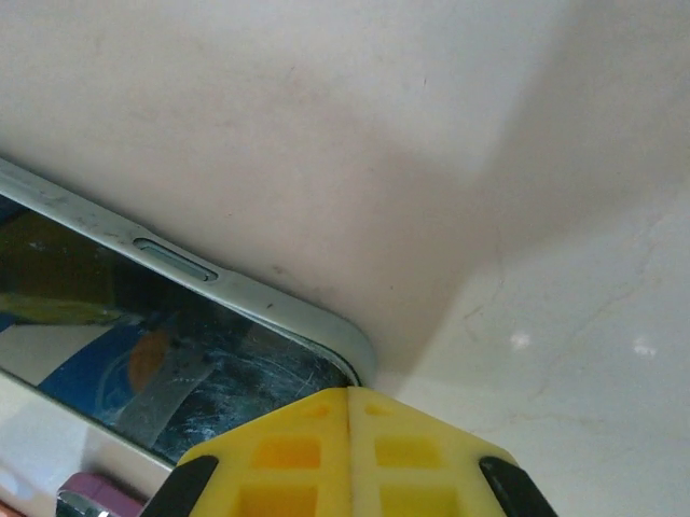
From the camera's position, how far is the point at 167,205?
9.9 cm

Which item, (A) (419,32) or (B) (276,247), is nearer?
(A) (419,32)

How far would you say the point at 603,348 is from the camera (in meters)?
0.08

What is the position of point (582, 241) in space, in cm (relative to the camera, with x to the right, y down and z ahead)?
(4.2, -0.3, 7.4)

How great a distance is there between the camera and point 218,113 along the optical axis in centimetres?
8.6

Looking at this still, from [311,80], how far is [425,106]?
21mm

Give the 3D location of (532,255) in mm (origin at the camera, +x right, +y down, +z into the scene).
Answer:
(35, -1, 78)

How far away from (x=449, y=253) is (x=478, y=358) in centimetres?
2.5

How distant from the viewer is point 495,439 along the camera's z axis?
0.10 metres

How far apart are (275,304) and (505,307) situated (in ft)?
0.16

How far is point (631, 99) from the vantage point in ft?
0.21

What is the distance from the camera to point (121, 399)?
11.7cm

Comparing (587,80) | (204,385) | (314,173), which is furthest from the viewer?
(204,385)

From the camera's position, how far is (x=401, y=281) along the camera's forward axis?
89 millimetres

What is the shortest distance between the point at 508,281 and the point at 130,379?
0.10m

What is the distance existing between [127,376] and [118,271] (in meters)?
0.03

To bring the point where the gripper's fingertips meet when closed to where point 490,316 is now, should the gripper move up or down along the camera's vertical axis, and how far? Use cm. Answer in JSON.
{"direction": "up", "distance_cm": 2.2}

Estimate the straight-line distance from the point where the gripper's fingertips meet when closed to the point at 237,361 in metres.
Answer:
0.03

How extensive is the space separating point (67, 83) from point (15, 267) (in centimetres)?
5.1

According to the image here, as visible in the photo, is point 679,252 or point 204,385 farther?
point 204,385

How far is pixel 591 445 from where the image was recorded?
0.09m

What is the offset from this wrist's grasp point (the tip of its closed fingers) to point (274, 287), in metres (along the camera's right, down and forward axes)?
(-0.017, -0.027, 0.006)

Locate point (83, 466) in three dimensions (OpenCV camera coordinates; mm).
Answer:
(-102, 82, 165)

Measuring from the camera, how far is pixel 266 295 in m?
0.10

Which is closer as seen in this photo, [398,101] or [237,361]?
[398,101]

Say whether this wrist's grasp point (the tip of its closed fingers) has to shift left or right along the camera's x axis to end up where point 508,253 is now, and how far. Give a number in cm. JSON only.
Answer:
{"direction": "right", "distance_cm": 3.0}

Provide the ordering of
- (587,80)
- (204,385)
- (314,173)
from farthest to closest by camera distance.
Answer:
(204,385) > (314,173) > (587,80)
